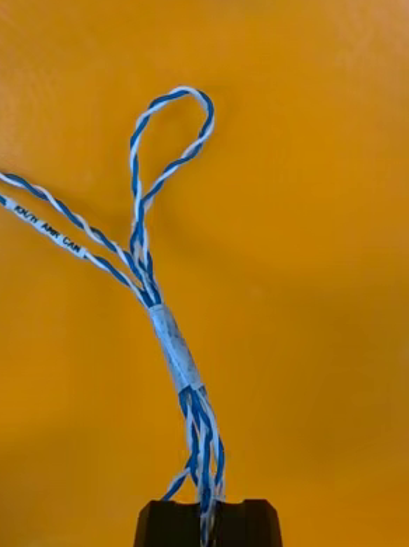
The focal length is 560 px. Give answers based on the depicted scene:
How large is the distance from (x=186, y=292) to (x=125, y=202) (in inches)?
1.17

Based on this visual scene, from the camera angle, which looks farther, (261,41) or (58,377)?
(58,377)

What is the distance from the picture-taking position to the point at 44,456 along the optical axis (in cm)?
16.8

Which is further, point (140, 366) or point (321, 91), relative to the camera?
point (140, 366)

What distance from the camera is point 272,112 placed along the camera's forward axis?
0.14 meters

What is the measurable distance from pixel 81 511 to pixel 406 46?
16.3cm

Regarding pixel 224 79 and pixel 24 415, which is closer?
pixel 224 79

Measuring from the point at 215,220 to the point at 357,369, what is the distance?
0.06m

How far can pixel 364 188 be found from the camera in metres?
0.15

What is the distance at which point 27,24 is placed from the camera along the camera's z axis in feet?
0.43

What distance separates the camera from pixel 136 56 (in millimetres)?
134

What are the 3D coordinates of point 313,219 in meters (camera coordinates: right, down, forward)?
(0.029, -0.015, 0.148)

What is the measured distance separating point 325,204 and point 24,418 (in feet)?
0.35

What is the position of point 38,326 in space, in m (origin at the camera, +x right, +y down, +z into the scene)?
(-0.046, 0.015, 0.155)

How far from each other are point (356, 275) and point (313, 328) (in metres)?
0.02

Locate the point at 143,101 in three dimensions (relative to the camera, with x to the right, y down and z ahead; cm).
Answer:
(-1.5, -4.3, 13.8)

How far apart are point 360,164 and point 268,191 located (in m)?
0.03

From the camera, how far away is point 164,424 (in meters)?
0.17

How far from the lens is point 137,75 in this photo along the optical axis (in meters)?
0.14

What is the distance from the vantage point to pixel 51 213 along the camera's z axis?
0.476 ft

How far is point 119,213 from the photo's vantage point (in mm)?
146
